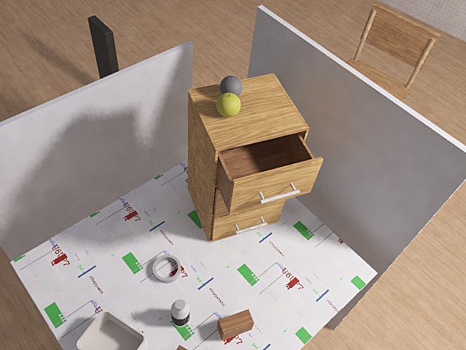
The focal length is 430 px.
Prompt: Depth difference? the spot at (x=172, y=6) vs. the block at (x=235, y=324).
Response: about 252 centimetres

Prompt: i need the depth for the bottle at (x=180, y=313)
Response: about 126 centimetres

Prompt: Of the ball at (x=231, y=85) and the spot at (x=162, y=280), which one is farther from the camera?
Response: the spot at (x=162, y=280)

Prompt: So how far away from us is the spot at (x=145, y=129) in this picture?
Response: about 188 centimetres

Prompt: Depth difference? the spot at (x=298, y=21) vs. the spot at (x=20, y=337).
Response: about 181 centimetres

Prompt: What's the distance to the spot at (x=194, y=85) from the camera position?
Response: about 321 centimetres

